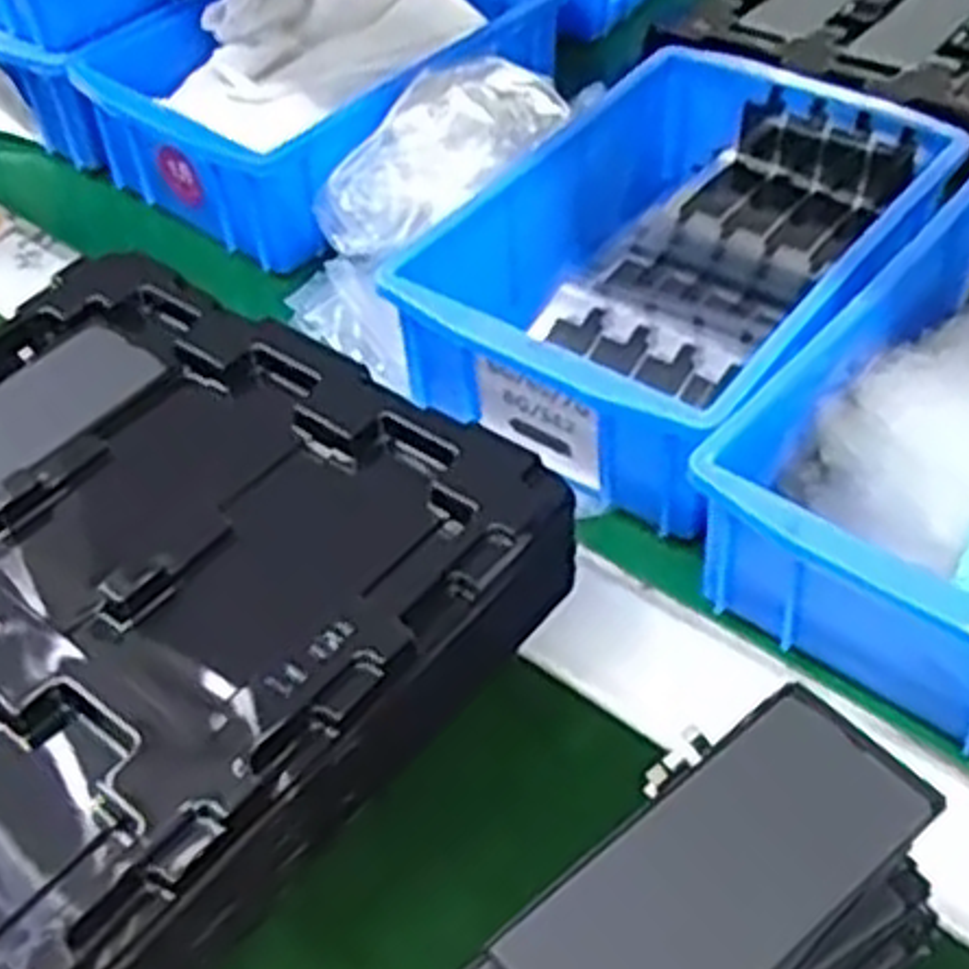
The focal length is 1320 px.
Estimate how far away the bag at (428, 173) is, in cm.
53.5
